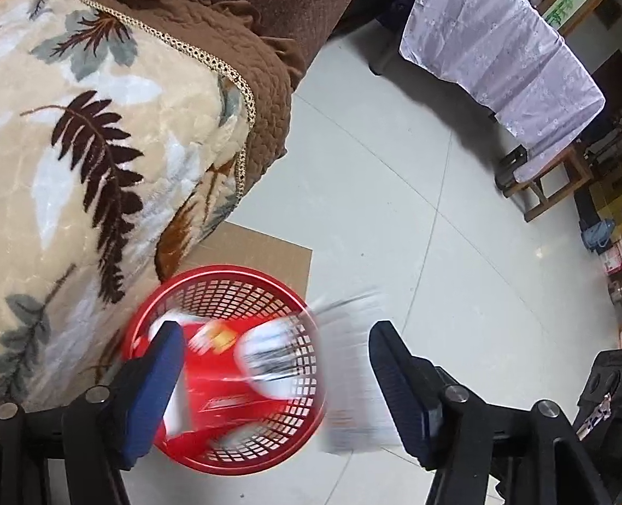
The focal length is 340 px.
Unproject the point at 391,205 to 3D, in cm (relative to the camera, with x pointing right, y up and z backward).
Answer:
(24.4, 14.2, -99.1)

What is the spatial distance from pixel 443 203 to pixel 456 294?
0.351 m

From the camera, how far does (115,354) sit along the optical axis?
0.333 m

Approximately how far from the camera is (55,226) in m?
0.177

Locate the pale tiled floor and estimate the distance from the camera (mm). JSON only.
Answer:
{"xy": [416, 230], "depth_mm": 1006}

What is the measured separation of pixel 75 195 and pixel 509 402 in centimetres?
127.7

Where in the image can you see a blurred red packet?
[219,390]

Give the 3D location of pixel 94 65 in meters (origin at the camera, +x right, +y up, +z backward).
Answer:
(-0.192, 0.170, -0.221)

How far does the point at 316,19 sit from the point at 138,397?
45.7 cm

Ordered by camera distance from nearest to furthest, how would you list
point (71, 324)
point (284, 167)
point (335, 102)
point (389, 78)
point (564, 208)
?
point (71, 324)
point (284, 167)
point (335, 102)
point (389, 78)
point (564, 208)

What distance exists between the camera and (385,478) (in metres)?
0.638

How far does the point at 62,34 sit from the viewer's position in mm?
217

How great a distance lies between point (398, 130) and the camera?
1.212 m

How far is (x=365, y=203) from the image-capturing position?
935 mm

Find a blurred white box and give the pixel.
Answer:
(351, 378)

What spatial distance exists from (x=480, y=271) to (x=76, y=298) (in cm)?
120.4

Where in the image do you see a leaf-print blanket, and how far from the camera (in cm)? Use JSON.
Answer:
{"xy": [6, 148], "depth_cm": 16.0}

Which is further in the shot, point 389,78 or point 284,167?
point 389,78

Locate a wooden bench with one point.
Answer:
(547, 182)

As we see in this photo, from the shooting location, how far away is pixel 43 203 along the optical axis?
17.3 cm

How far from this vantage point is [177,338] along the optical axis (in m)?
0.103

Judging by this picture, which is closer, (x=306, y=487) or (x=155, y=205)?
(x=155, y=205)

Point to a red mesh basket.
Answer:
[225,290]
